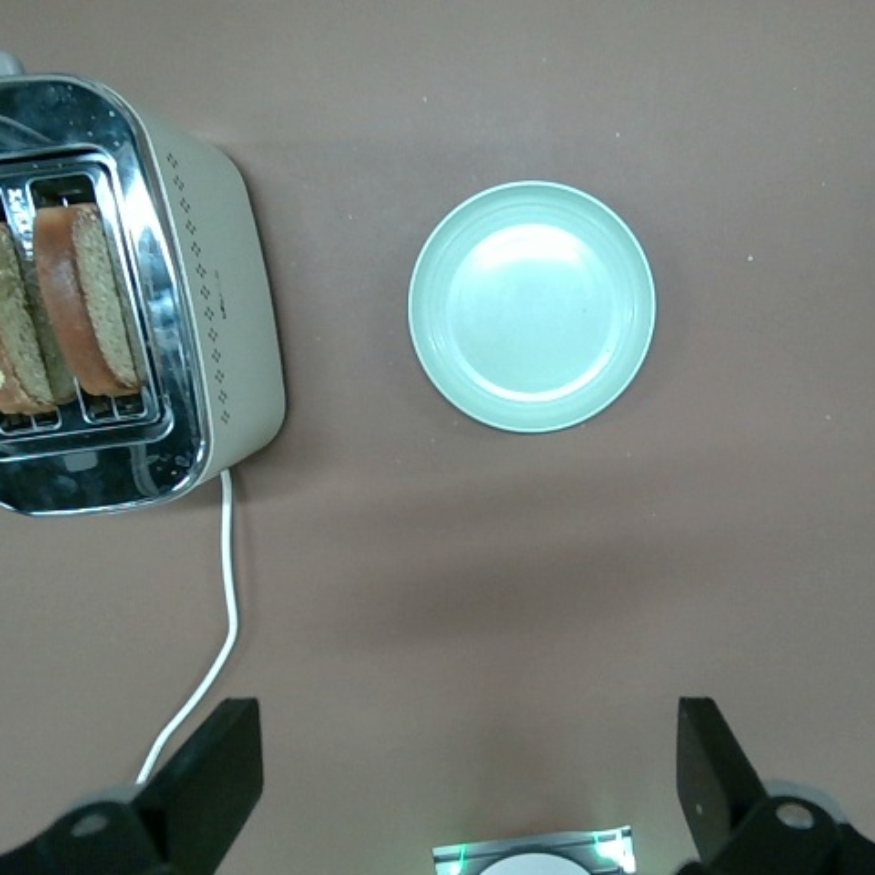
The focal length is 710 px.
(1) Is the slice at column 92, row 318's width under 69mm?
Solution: Yes.
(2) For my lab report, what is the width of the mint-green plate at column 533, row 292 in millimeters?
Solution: 199mm.
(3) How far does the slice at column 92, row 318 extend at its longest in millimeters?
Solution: 102mm.
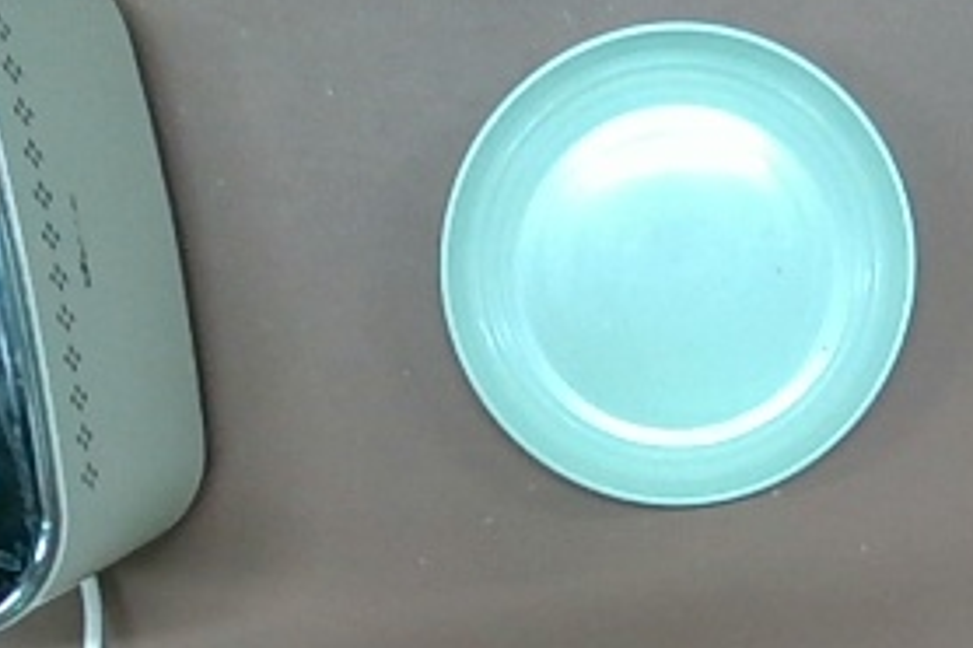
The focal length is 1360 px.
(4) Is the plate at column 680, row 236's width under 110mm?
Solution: No.
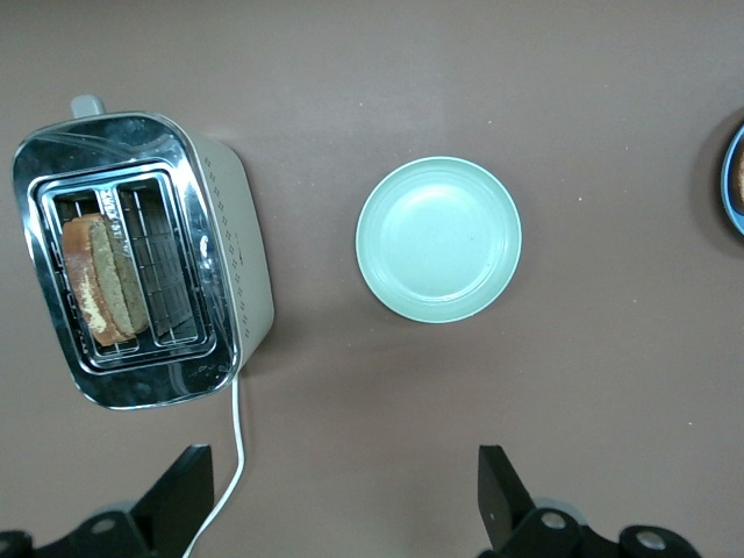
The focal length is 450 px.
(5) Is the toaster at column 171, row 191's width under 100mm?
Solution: No.
